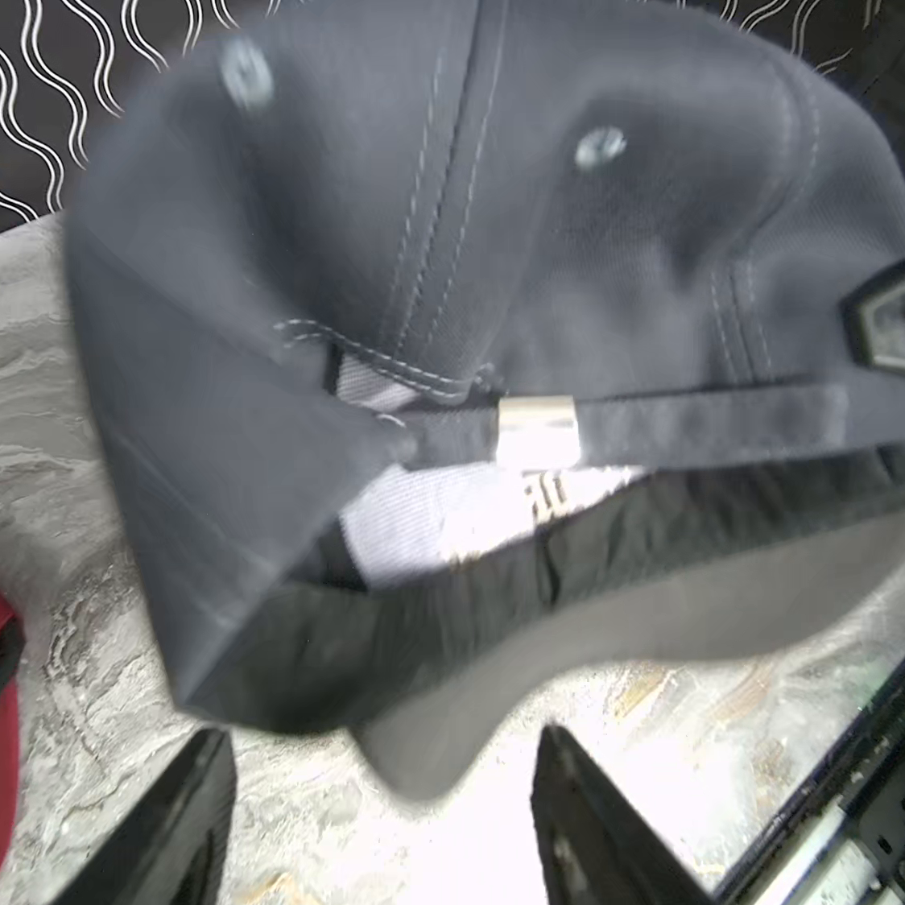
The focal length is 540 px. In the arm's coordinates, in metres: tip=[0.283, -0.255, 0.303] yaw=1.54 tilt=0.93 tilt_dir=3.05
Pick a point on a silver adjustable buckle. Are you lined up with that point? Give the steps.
Silver adjustable buckle: at (537, 423)
Spot straight below the gripper: (346, 741)
Gap right in the picture ≈ 0.041 m
Gap up in the picture ≈ 0.072 m
Picture right, in the arm's axes = (cos(yaw), sin(yaw)) = (cos(1.54), sin(1.54)) = (0.031, 1.000)
Picture up, in the arm's axes = (-sin(yaw), cos(yaw)) = (-1.000, 0.031)
Move = gap right × picture right + gap up × picture up = 0.041 × (0.031, 1.000) + 0.072 × (-1.000, 0.031) = (-0.071, 0.043) m
Goal = tip + move = (0.283, -0.255) + (-0.071, 0.043) = (0.212, -0.212) m
Length of the move = √((-0.071)² + 0.043²) = 0.083 m
Lined up (within 0.02 m)? 0.083 ≥ 0.02, so no
